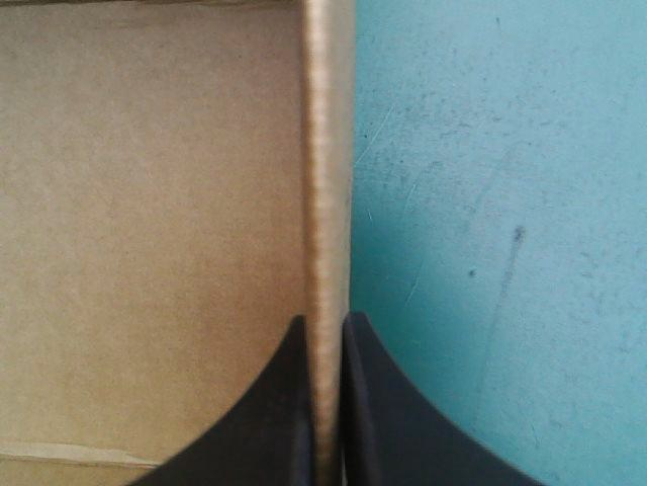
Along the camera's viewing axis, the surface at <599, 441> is 0.289 metres out.
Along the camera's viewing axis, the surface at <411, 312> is 0.323 metres out.
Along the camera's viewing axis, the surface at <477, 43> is 0.340 metres out.
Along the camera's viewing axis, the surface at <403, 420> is 0.076 metres out.
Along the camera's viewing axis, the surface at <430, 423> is 0.075 metres out.
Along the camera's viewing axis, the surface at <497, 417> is 0.303 metres out.
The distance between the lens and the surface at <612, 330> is 0.296 metres.
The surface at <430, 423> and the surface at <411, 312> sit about 0.254 metres from each other.
